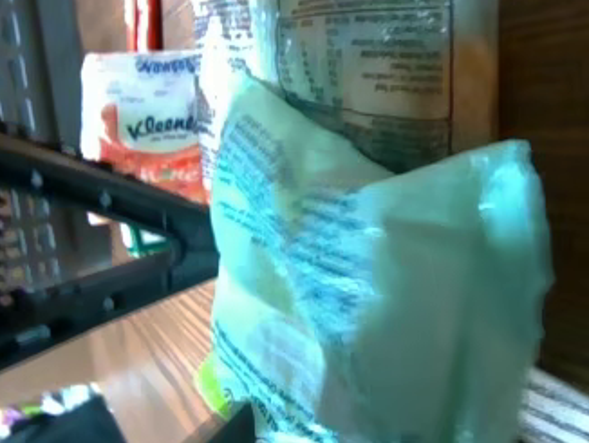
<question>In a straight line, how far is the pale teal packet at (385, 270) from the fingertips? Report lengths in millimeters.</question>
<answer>About 30 mm</answer>
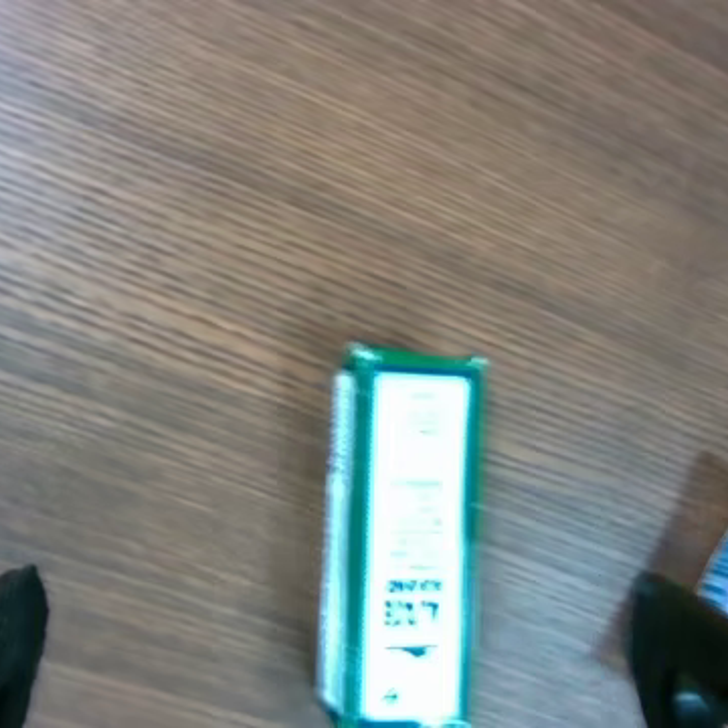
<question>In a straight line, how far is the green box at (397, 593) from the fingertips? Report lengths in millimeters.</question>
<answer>About 52 mm</answer>
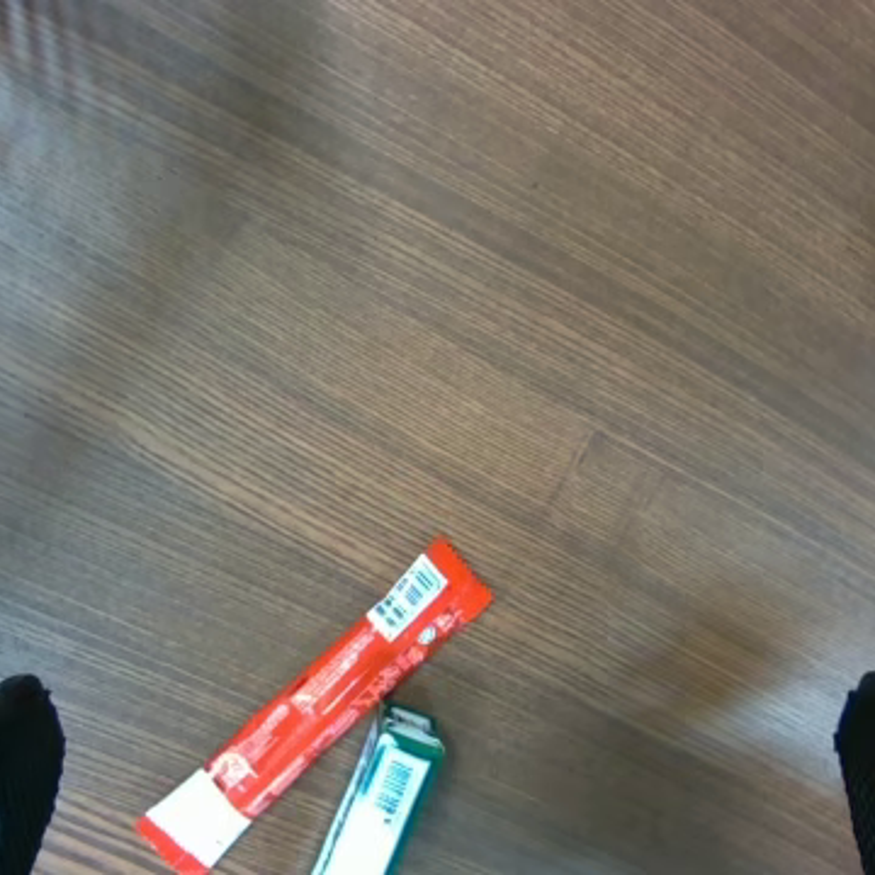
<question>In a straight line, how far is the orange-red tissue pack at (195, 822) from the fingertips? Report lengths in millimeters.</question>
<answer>About 250 mm</answer>
